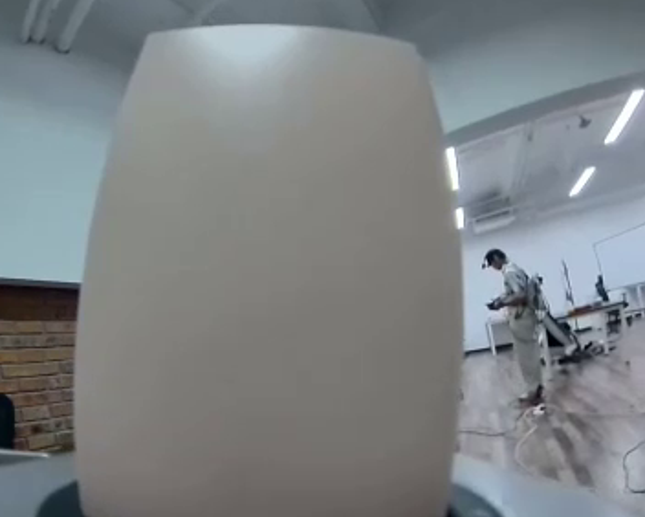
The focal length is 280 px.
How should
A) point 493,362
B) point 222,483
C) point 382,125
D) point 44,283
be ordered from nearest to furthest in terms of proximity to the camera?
1. point 222,483
2. point 382,125
3. point 44,283
4. point 493,362

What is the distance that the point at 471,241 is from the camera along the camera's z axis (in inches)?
228.73

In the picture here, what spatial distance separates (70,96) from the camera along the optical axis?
97.1 cm

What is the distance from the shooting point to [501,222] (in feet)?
17.606

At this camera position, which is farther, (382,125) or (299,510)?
(382,125)

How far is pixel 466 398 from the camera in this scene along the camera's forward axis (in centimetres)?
307.2

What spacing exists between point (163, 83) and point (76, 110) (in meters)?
1.648

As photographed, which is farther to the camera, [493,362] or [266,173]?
[493,362]

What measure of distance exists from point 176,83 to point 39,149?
1445 mm

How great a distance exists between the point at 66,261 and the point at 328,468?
4.179 ft

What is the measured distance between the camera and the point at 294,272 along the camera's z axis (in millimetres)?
52

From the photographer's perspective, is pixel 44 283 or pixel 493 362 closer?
pixel 44 283

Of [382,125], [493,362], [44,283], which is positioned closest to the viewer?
[382,125]

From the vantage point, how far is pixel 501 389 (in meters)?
3.078

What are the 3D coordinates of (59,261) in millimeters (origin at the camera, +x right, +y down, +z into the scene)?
(-1017, -23, 793)

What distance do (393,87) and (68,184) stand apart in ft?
4.642

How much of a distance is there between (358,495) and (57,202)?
138.6cm

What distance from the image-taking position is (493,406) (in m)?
2.579

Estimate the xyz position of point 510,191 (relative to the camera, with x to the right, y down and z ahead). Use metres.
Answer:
(3.531, -1.309, 4.861)

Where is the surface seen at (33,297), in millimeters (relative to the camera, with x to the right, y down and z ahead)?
(-1147, 121, 741)

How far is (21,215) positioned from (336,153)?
1314mm

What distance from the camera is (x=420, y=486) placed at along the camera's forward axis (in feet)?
0.152

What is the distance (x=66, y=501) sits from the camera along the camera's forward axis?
3.5 centimetres
